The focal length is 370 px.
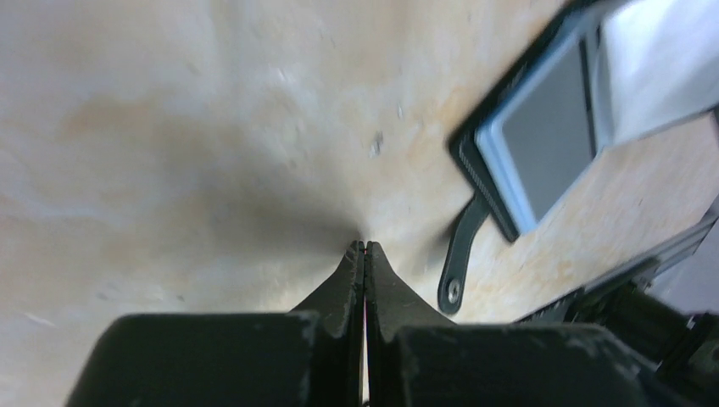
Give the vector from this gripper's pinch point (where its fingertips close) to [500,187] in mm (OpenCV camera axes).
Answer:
(64, -27, 23)

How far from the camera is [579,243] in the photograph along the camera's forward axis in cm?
29.4

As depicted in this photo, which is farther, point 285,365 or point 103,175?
point 103,175

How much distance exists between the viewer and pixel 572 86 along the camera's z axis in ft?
0.538

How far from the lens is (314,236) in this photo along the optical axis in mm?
136

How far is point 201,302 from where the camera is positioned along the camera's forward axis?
0.122 meters

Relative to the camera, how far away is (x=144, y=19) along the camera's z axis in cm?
8.0

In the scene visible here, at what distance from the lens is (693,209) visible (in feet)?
1.514

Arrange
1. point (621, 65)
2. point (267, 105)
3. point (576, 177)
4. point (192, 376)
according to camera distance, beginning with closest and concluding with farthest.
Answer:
point (192, 376), point (267, 105), point (621, 65), point (576, 177)

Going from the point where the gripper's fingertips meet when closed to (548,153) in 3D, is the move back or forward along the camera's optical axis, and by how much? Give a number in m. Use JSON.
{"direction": "forward", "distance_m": 0.029}

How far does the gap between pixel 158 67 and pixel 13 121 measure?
0.100ft

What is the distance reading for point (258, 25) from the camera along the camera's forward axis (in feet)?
0.304

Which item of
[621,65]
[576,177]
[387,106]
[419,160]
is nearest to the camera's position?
[387,106]

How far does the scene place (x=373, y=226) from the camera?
0.496 ft

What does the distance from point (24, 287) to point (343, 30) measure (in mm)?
108

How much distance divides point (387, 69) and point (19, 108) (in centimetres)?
9.4

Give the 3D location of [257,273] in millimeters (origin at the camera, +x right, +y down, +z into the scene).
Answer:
(-38, 25, 130)

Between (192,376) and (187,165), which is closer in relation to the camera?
(192,376)

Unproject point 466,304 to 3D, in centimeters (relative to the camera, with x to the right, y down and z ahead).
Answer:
(6.5, 6.5, 23.4)

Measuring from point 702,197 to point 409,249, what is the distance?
49.9 centimetres

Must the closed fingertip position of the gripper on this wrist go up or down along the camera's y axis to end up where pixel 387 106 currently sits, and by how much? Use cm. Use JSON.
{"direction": "up", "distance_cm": 5.3}

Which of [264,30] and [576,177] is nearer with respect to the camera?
[264,30]

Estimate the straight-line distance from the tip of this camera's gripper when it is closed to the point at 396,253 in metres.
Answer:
0.024

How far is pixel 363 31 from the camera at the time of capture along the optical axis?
10.9 cm

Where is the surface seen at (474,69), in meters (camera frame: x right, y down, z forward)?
(0.042, -0.052, 0.141)

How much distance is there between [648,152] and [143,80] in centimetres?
33.9

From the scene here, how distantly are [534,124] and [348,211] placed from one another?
92 mm
